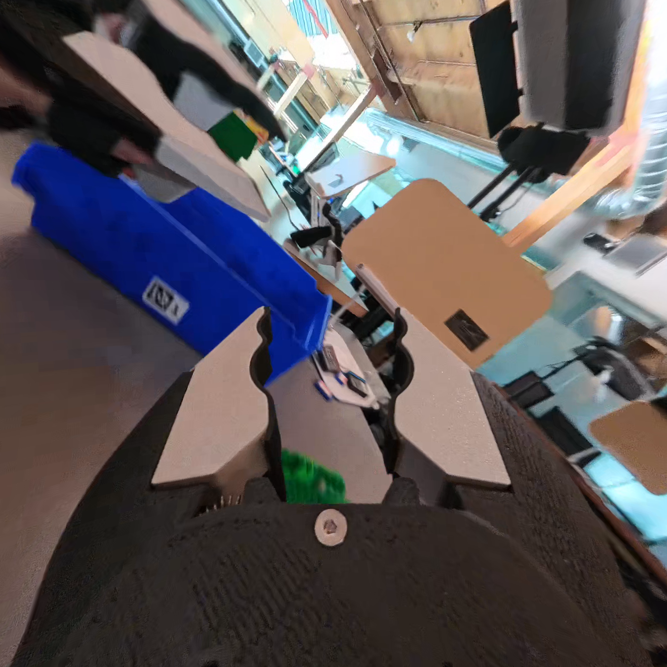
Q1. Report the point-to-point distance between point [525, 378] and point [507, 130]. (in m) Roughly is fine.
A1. 1.9 m

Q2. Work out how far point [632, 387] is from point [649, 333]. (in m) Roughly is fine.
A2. 2.7 m

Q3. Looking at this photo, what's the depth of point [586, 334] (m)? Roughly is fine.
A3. 3.3 m

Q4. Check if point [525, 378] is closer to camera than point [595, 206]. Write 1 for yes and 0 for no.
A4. 1

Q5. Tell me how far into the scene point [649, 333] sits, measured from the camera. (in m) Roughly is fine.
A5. 3.0 m

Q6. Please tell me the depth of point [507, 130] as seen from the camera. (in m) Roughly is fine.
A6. 0.8 m

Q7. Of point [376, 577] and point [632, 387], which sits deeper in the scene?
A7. Point [632, 387]

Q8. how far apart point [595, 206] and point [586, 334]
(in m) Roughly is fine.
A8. 1.5 m

